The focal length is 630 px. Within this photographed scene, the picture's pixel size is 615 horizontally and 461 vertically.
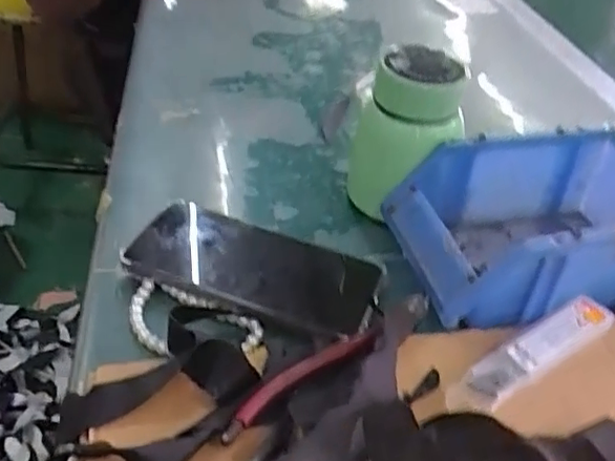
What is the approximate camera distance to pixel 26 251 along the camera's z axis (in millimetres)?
1560

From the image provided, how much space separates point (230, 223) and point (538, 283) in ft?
0.680

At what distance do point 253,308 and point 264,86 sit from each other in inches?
13.77

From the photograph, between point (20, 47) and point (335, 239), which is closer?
point (335, 239)

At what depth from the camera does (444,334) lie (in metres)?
0.384

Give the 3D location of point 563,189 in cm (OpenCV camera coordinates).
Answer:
(20.0, -3.2, 49.6)

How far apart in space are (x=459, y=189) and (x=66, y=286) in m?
1.288

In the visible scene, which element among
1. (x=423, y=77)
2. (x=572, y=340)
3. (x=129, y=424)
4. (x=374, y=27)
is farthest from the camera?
(x=374, y=27)

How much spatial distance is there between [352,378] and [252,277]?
0.104 m

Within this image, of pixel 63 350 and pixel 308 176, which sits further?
pixel 63 350

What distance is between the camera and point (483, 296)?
0.375 m

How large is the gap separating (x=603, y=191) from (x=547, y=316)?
166 mm

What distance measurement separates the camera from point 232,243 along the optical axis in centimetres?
43.4

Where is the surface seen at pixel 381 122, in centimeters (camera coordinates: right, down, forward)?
(5.5, -8.0, 46.7)

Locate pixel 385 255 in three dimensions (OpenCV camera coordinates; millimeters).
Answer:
(58, 19, 468)

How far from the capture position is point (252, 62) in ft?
2.657

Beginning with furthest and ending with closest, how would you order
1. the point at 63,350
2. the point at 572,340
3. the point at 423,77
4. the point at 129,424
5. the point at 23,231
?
1. the point at 23,231
2. the point at 63,350
3. the point at 423,77
4. the point at 572,340
5. the point at 129,424

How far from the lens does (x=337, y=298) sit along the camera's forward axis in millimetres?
402

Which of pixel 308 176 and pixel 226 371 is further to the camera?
pixel 308 176

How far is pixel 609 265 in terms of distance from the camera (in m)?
0.391

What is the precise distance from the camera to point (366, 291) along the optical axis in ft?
1.346

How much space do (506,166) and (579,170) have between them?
0.066 metres

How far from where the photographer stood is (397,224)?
17.81 inches
